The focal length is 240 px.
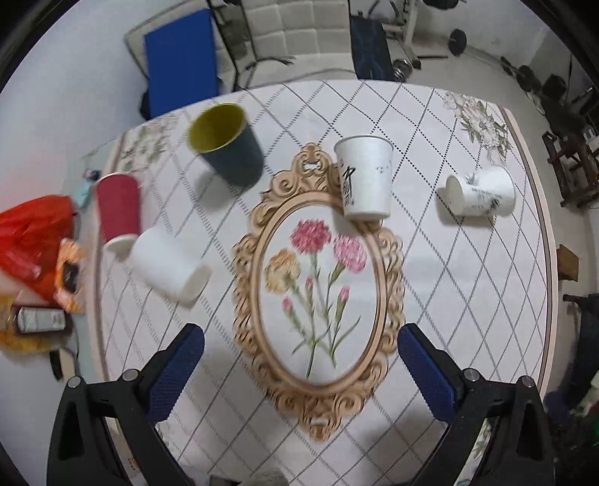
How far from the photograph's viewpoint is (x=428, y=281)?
258 mm

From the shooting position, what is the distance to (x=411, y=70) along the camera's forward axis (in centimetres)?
110.9

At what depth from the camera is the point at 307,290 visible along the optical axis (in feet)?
0.904

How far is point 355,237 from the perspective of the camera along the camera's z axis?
0.920 feet

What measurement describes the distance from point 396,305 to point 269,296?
0.155 m

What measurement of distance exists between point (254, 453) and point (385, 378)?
224mm

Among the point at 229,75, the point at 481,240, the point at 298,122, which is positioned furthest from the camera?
the point at 229,75

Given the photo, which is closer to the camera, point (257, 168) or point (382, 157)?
point (382, 157)

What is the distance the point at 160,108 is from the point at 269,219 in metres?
0.782

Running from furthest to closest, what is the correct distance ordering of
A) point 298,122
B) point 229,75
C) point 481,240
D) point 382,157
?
point 229,75 → point 298,122 → point 481,240 → point 382,157

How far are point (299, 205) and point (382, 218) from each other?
0.343 ft

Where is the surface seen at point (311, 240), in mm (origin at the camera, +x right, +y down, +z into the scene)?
(15, -3, 287)

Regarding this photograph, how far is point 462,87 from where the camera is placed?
1122mm

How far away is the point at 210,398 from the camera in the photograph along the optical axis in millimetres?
261

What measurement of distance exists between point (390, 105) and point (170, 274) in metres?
0.399

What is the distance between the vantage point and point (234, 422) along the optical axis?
249 mm

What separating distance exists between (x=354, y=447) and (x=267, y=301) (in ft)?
0.794

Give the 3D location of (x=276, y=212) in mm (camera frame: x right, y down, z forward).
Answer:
(-30, -39, 299)

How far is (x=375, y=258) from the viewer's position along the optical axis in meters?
0.272

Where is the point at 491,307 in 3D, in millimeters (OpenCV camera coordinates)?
(267, 86, 236)

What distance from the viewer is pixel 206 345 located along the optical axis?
0.908ft

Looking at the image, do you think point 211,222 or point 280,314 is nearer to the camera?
point 280,314

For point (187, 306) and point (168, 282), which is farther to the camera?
point (187, 306)
